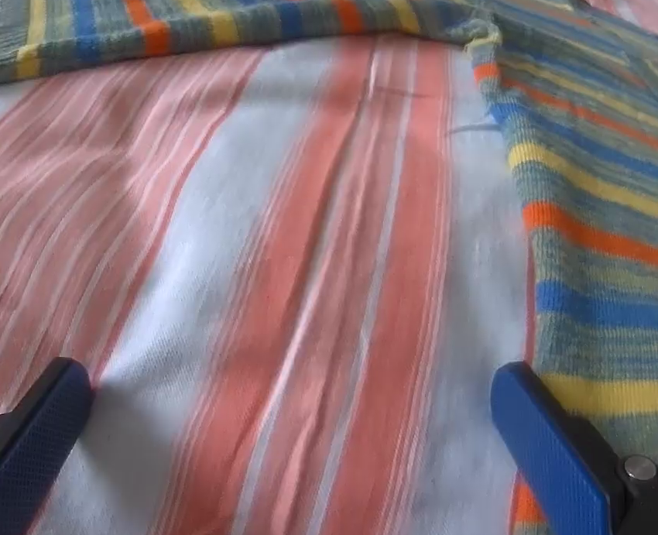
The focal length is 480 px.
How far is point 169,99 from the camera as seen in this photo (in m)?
0.16

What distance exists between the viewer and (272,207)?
136 millimetres

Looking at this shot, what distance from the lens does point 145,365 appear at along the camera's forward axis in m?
0.10

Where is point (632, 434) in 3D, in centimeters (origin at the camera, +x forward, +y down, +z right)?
(10.4, 4.6, 8.2)

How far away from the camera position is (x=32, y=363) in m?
0.10

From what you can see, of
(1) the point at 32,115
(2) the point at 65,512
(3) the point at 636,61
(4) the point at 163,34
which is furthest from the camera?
(3) the point at 636,61

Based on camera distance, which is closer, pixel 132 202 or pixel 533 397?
pixel 533 397

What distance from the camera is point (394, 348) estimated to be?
11.6 centimetres

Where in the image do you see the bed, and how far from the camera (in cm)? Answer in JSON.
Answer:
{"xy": [216, 220], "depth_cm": 13.1}

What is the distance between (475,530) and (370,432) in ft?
0.12

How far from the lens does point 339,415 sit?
105mm

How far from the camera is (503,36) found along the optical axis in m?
0.22

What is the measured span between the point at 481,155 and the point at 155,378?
5.07 inches

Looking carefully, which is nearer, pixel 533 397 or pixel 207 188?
pixel 533 397

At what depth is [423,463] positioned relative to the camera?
0.10 metres

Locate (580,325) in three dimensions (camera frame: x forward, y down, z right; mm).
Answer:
(121, 17, 71)

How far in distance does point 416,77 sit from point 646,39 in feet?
0.96

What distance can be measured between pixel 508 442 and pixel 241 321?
0.07 meters
